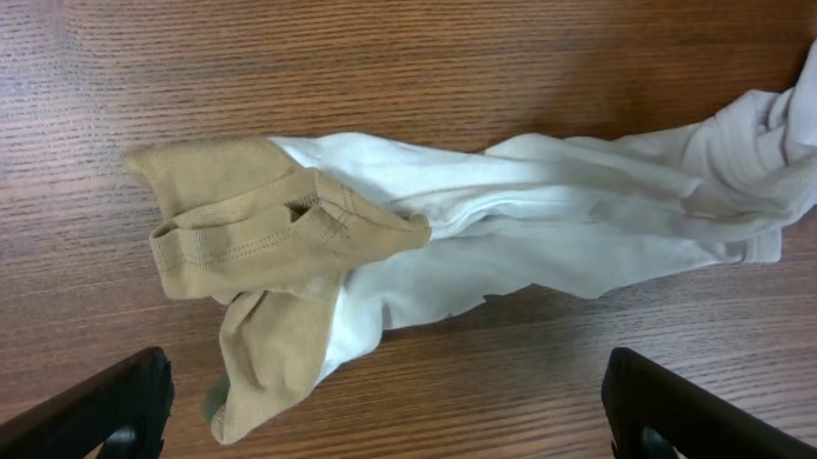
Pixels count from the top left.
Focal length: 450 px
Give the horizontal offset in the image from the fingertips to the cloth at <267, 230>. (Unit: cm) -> left 5.0 cm
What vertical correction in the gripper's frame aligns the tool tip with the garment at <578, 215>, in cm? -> down 2.3 cm
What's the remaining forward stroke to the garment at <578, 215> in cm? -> 11.9 cm
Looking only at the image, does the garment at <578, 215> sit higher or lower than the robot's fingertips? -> higher
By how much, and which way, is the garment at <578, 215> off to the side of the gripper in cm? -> right 9.0 cm
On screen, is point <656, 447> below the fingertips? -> yes
